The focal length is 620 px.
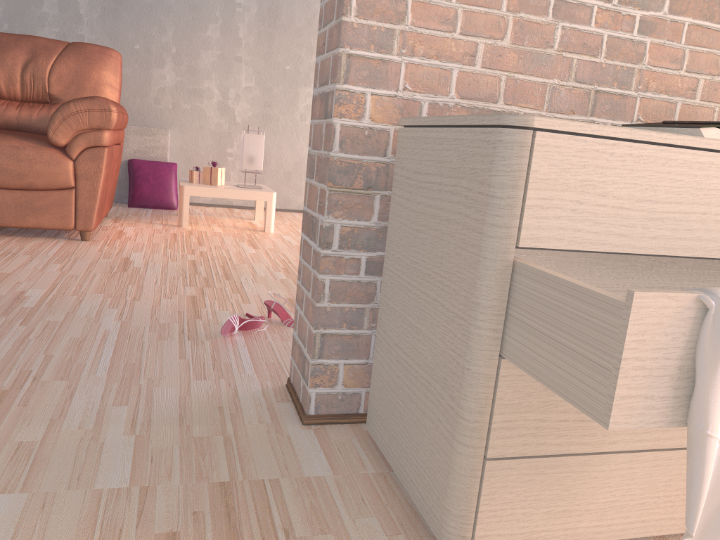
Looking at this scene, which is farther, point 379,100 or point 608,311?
point 379,100

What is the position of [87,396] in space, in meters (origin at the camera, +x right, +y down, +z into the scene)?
(-0.56, 0.26, 1.27)

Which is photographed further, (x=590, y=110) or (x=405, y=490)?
(x=590, y=110)

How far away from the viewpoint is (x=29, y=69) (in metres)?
3.26

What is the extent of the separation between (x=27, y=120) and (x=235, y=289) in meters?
1.76

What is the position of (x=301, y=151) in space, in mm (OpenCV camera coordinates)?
(-444, -907, 4773)

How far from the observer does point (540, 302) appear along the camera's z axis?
28.7 inches

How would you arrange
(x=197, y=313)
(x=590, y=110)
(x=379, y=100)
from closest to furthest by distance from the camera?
1. (x=379, y=100)
2. (x=590, y=110)
3. (x=197, y=313)

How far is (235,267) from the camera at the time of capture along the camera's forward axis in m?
2.64

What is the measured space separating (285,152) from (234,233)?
4.61ft

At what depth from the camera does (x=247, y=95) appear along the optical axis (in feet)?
15.0

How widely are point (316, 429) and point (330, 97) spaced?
0.64 meters

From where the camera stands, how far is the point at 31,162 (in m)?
2.70

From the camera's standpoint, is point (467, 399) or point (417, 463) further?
point (417, 463)

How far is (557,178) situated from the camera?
0.77m

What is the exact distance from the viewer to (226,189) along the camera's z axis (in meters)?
3.58

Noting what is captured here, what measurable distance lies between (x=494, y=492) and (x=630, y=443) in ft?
0.72

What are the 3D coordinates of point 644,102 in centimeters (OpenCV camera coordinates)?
(60, -35, 131)

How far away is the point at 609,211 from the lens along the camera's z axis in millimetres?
803

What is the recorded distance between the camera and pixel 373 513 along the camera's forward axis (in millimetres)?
969

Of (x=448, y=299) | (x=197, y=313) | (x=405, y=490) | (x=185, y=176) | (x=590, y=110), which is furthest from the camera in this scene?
(x=185, y=176)

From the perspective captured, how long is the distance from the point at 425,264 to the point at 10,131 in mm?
2713

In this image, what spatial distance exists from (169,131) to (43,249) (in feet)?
6.27
